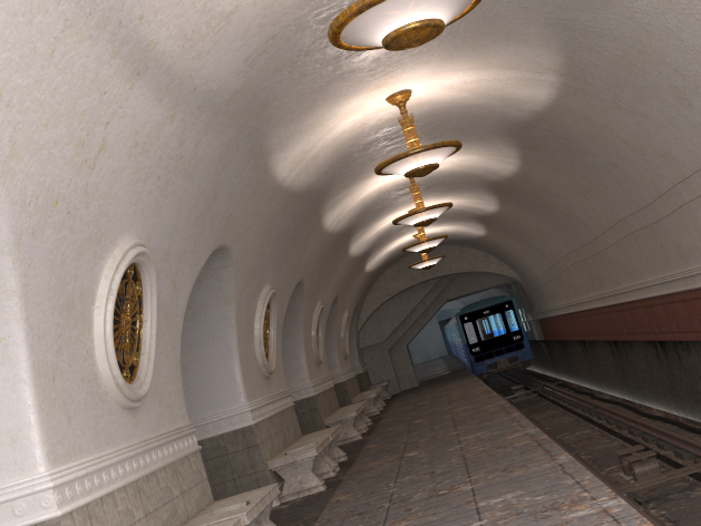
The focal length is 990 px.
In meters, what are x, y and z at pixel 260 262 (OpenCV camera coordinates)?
(-1.12, -0.01, 12.26)

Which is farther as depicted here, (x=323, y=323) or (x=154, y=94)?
(x=323, y=323)

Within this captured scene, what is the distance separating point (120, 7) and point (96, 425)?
2.72m

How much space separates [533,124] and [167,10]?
7.55m

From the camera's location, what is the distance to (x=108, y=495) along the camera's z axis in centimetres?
634

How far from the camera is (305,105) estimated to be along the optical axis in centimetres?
957

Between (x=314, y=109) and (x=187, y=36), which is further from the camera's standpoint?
(x=314, y=109)

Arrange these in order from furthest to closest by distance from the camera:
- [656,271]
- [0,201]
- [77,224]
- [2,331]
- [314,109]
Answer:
[656,271]
[314,109]
[77,224]
[2,331]
[0,201]

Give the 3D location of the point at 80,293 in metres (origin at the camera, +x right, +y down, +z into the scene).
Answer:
(-1.74, 0.20, 6.39)

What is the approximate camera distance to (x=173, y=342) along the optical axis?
28.5 feet

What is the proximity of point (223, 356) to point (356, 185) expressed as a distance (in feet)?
14.2

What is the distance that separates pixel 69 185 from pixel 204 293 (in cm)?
531

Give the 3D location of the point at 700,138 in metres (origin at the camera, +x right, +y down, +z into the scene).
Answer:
(3.37, -1.19, 9.48)

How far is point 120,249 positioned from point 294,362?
10719mm

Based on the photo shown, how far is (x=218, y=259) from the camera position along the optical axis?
10649 millimetres

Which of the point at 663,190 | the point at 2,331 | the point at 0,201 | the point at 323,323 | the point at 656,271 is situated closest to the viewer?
the point at 0,201

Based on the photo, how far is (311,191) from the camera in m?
12.9

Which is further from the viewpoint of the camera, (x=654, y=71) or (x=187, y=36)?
(x=654, y=71)

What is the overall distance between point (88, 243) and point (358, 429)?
42.1 ft

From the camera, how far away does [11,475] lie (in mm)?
5563

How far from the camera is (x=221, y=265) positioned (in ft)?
35.5

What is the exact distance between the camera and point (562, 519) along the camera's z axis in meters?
6.14

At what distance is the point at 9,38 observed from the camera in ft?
15.1
